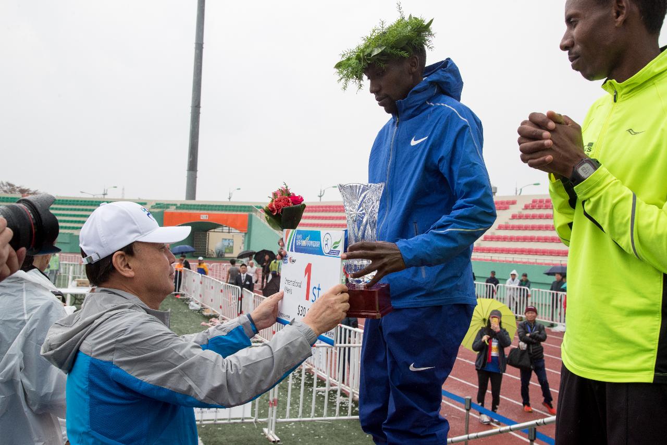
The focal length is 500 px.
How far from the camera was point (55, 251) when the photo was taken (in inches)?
84.9

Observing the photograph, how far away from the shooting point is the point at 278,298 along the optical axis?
252 centimetres

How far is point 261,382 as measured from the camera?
75.4 inches

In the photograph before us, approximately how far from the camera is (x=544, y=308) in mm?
15914

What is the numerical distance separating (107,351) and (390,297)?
1115 mm

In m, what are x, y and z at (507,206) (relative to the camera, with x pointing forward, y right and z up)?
(30.31, 10.54, 0.98)

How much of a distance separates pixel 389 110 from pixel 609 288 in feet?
4.14

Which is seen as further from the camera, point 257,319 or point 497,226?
point 497,226

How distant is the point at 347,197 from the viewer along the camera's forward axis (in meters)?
2.22

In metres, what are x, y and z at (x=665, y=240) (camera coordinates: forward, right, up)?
(1.36, 0.90, -0.05)

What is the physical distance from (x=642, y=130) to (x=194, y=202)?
4520 cm

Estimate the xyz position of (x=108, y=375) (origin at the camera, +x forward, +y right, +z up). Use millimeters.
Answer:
(1878, -845, -574)

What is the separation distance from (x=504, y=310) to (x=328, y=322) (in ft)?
21.6

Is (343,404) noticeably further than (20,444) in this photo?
Yes

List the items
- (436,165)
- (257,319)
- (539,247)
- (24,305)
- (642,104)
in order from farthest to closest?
(539,247)
(24,305)
(257,319)
(436,165)
(642,104)

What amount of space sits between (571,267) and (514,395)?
8.18 metres

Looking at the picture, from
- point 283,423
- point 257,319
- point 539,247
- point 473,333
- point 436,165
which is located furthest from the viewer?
point 539,247

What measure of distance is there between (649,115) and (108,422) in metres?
2.16

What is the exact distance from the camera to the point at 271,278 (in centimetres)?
1562

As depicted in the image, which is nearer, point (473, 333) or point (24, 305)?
point (24, 305)

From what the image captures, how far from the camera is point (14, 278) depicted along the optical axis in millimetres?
3176

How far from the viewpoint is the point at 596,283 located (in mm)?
1588

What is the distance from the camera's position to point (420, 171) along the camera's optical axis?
6.91 ft
